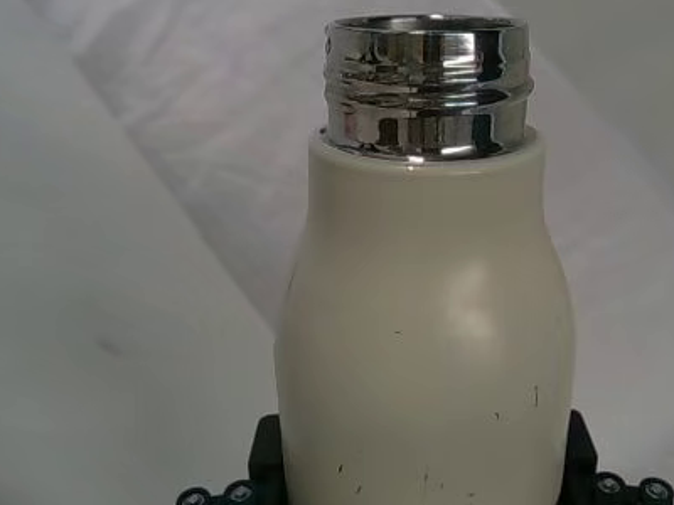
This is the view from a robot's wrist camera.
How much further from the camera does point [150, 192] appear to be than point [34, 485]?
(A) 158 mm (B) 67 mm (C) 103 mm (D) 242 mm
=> D
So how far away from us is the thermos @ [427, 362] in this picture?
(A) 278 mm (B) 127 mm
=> B
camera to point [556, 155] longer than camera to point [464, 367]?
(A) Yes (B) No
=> A
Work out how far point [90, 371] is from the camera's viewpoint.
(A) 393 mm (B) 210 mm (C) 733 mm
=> A
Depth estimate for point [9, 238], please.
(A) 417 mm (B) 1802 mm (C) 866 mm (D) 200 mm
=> A
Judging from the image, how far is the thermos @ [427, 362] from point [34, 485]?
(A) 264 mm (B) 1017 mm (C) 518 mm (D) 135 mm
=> A
